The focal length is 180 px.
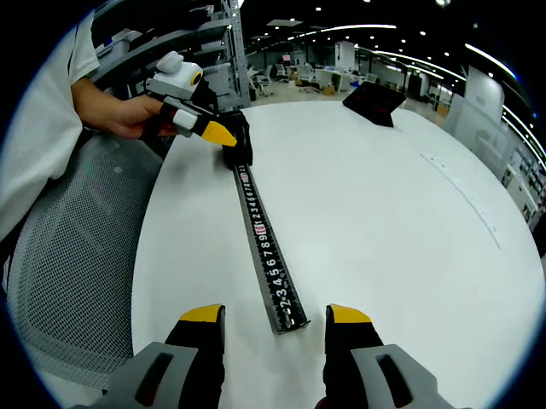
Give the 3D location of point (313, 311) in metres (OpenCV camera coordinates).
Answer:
(0.032, 0.082, 0.137)

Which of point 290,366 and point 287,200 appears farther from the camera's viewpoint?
point 287,200

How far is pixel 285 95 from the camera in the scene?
3.30 metres

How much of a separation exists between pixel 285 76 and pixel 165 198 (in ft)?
18.85

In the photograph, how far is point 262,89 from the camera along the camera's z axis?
3.78 meters

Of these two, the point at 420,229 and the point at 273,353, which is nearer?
the point at 273,353

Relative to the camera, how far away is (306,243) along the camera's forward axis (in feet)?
0.59

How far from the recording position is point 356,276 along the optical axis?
152 mm

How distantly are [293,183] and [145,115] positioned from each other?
243 millimetres

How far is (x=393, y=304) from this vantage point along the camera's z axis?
12.8 centimetres

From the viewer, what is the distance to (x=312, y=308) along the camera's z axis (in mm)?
138

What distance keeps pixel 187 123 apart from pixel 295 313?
0.776ft

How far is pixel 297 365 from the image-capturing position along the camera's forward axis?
0.11m

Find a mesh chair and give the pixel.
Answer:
[77,256]

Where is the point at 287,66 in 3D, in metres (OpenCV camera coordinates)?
(0.346, -4.466, 4.049)

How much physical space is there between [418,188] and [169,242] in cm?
36.6

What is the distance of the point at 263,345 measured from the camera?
0.12 metres

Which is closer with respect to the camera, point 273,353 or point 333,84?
point 273,353
